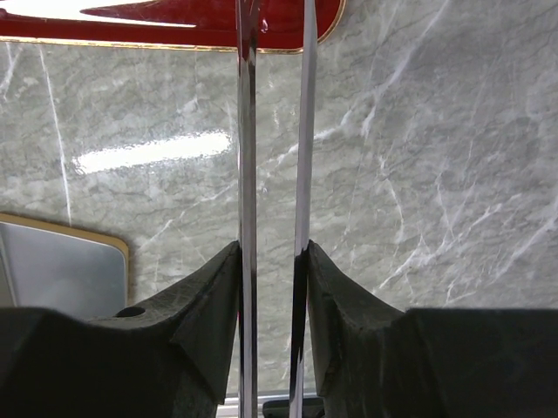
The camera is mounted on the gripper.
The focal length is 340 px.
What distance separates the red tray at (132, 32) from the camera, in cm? 20.3cm
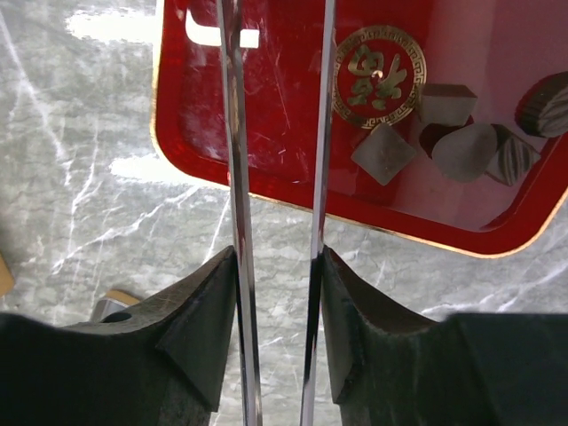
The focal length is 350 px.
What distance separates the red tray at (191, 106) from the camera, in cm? 21.4cm
